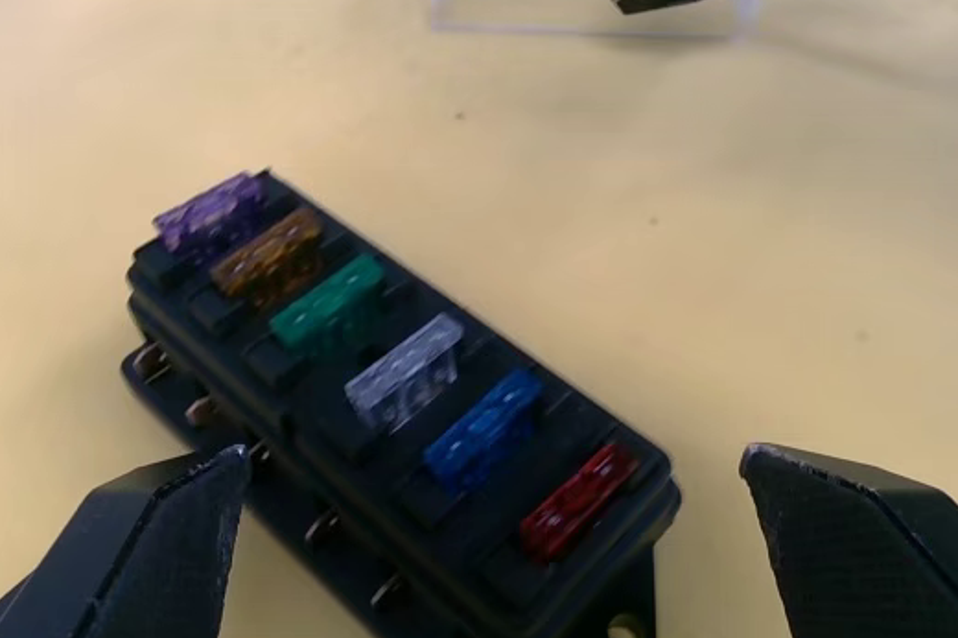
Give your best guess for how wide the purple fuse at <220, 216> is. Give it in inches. approximately 0.5 in
